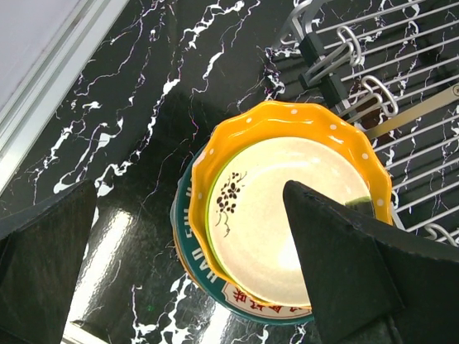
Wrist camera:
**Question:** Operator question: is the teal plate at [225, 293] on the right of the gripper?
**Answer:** Yes

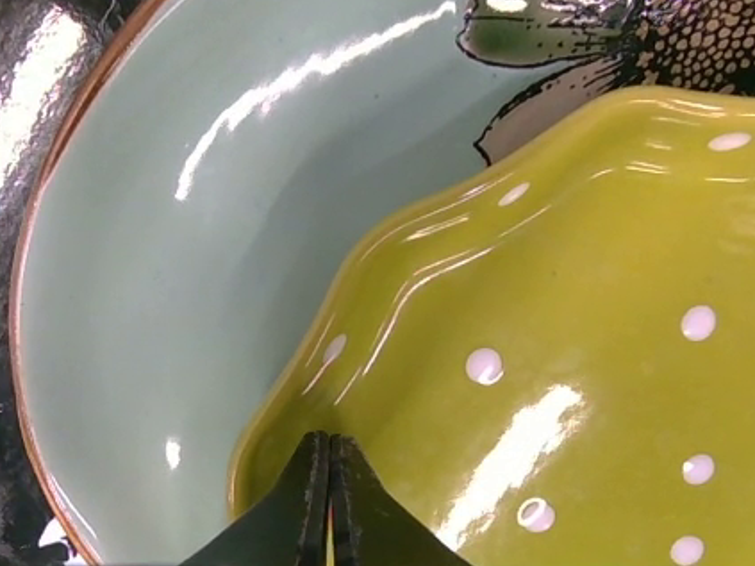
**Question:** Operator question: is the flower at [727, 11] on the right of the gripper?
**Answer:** Yes

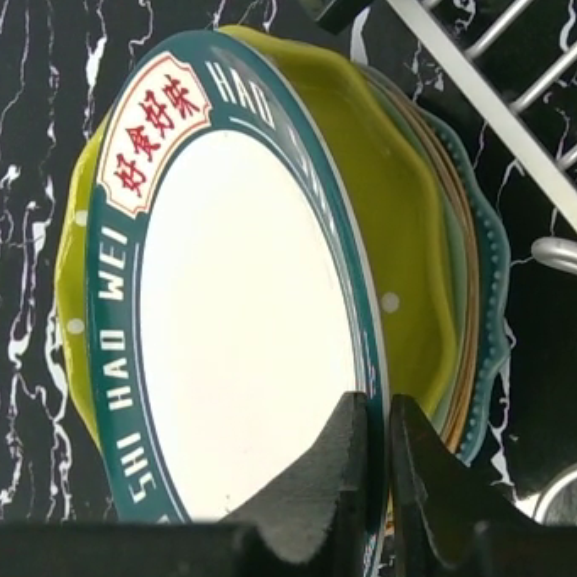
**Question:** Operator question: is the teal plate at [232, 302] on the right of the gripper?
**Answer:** No

